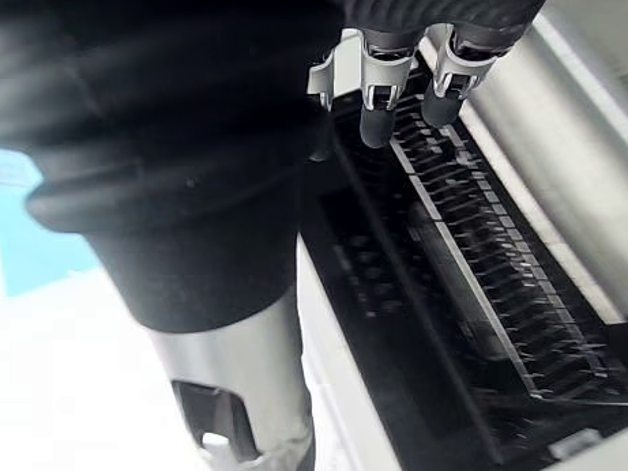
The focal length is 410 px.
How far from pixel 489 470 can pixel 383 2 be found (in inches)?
20.23

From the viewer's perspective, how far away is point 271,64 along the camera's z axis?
6.1 cm

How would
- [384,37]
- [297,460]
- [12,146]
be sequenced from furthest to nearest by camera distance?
[384,37], [297,460], [12,146]

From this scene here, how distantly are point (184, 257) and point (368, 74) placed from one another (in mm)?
132

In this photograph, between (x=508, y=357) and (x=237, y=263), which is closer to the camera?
(x=237, y=263)

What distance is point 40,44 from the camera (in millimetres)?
47

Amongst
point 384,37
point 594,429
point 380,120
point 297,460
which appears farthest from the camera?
point 594,429

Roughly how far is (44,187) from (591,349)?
1.963 ft

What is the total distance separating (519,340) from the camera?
0.519m

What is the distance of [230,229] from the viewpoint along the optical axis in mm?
62

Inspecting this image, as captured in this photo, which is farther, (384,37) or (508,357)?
(508,357)

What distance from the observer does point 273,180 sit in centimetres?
6.4

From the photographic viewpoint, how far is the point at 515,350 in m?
0.516

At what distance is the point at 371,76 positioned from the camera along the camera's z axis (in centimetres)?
16.8

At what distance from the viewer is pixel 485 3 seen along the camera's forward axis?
9.1 cm

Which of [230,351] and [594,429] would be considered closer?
[230,351]

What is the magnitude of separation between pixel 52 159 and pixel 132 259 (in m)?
0.018

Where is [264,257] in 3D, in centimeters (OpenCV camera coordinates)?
(-0.8, 0.4, 6.6)

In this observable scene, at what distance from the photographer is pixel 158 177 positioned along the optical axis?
0.057 meters

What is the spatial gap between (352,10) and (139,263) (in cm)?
6.5

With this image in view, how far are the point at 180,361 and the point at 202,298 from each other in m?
0.012

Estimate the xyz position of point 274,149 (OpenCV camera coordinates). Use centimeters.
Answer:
(-0.6, -1.3, 6.3)

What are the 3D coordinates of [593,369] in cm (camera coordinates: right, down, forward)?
(32.3, 15.6, 50.5)
